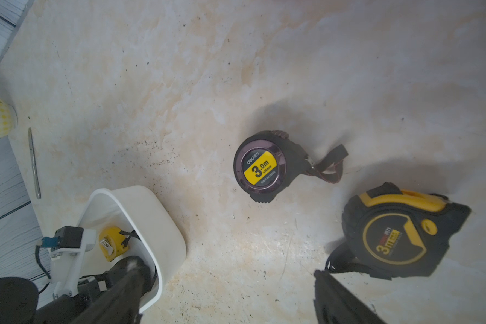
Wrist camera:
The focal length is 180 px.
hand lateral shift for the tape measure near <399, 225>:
12.1cm right
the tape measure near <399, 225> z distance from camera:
13.2cm
